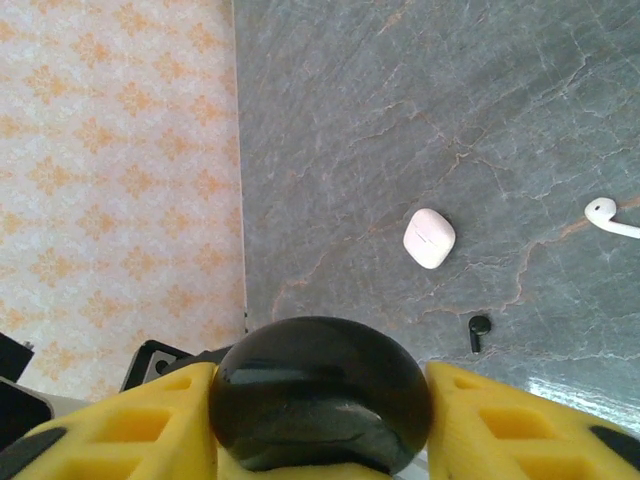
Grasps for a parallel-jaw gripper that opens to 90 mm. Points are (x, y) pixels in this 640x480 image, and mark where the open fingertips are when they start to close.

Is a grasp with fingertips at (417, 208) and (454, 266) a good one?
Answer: Yes

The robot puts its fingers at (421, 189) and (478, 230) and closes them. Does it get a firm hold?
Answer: No

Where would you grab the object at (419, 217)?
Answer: [[403, 211], [464, 278]]

